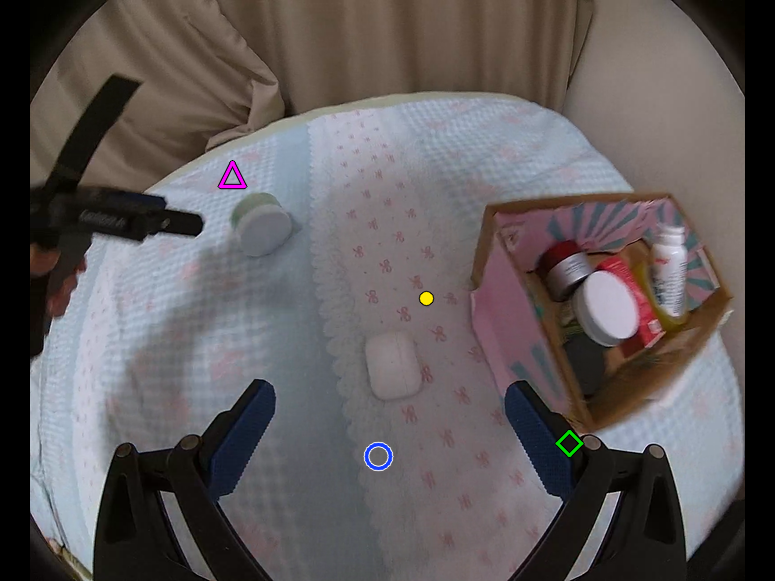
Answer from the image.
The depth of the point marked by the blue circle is 19.8 cm.
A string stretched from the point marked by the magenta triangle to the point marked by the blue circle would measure 51.3 cm.
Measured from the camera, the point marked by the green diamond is 6.2 cm away.
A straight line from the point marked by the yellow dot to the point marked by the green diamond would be 20.8 cm long.
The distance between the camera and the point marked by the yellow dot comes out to 26.4 cm.
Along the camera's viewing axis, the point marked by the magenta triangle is 41.3 cm out.
